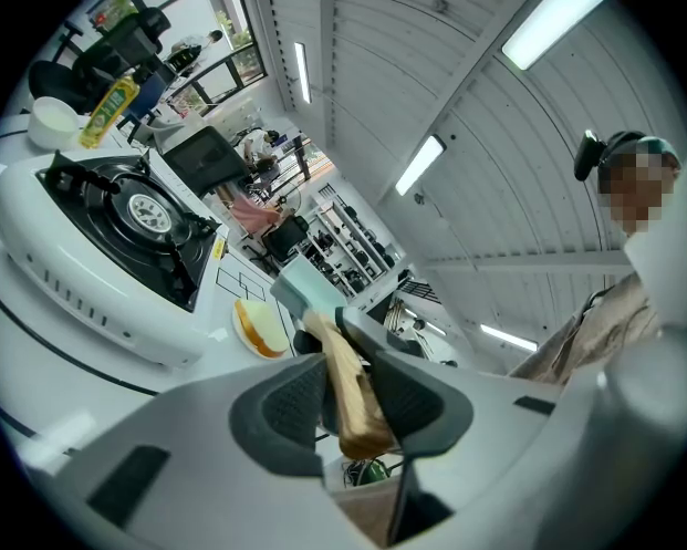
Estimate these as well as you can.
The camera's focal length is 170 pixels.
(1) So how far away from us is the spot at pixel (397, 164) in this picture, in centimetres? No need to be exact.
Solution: ~237 cm
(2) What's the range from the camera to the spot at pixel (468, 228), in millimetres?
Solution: ~2048 mm
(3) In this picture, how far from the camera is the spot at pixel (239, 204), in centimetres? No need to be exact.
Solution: ~224 cm
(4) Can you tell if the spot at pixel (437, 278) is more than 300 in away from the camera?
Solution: no
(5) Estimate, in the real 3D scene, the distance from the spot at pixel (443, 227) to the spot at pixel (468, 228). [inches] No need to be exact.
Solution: ~18 in
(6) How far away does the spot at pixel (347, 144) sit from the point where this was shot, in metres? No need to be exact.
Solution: ~3.02 m
